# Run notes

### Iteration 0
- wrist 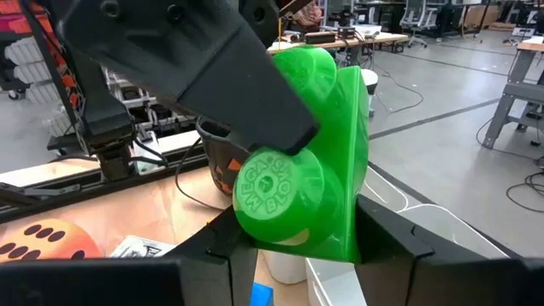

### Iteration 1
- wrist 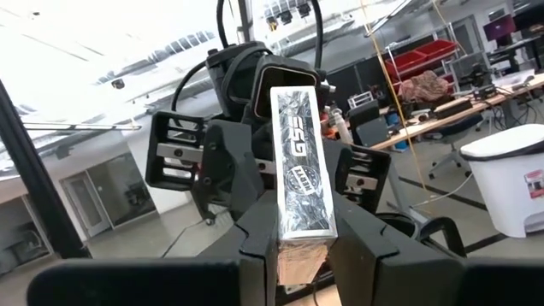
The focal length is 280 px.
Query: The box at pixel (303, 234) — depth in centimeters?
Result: 9 cm
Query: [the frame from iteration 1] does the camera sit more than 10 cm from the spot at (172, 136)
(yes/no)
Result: Yes
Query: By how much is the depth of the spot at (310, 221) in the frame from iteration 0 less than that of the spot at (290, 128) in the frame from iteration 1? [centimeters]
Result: 4 cm
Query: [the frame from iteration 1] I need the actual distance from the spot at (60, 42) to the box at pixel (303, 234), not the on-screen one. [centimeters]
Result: 436 cm
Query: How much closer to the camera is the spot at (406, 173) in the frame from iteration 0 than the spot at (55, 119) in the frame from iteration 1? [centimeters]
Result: 200 cm
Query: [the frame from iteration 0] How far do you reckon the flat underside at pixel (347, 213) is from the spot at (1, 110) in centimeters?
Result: 432 cm
